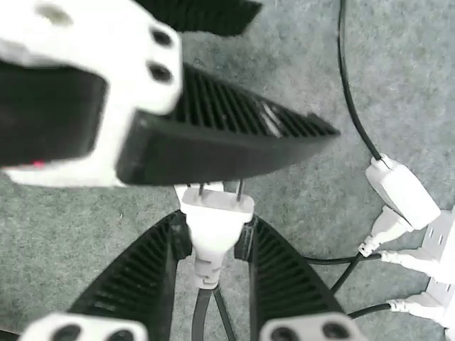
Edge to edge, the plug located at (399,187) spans 2.8 centimeters.
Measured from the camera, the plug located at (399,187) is 21.0 centimeters away.
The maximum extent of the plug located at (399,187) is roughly 5.9 centimeters.
